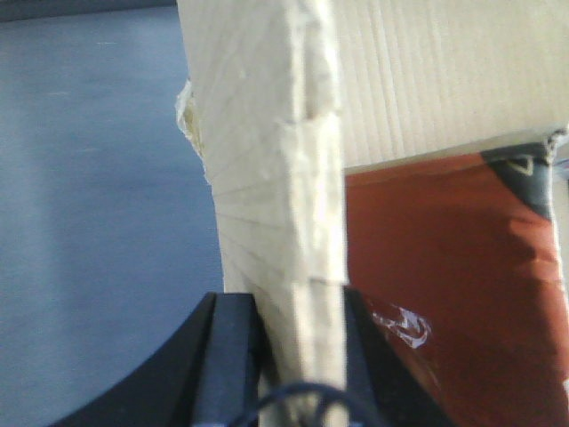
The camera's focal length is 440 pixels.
Question: In the actual world, the red-brown panel at pixel (444, 284) is how far from the cardboard box at pixel (258, 178)?
Answer: 10.5cm

Question: Guess how far the red-brown panel at pixel (444, 284) is from the lens.
Answer: 17.2cm

Question: Guess how far the cardboard box at pixel (258, 178) is from the lens.
Answer: 10.5cm

Question: Estimate, in the real 3D scene, the distance from the spot at (380, 220) to the spot at (417, 241).
Answer: 2.0cm

Question: The spot at (331, 320) and the spot at (396, 92): how much farther off is the second one?
Answer: 20.2cm

Question: the depth at the spot at (417, 241)?
Answer: 17.5cm

Question: Determine whether the spot at (531, 39) is located at a distance greater than 10cm from the camera. True or false?
Answer: true

